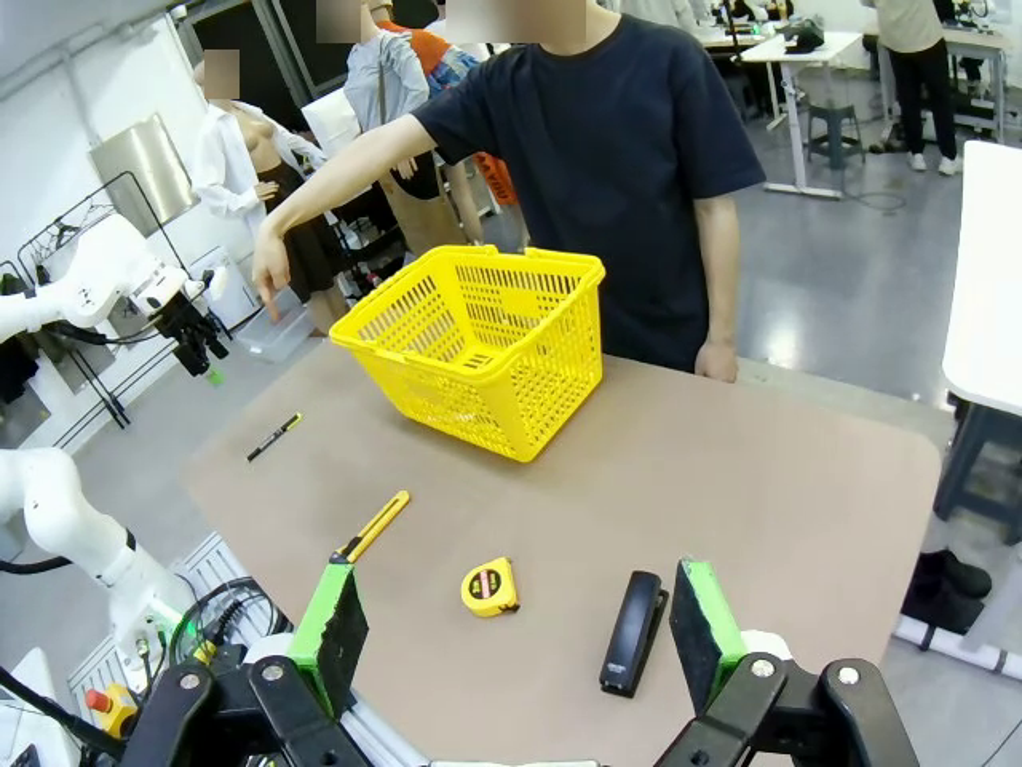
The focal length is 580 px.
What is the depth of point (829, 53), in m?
2.420
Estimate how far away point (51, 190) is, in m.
2.842
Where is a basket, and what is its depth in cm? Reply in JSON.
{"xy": [476, 339], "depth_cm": 99.7}
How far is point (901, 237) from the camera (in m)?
2.442
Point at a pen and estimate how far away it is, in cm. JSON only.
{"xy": [296, 419], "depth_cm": 104.1}
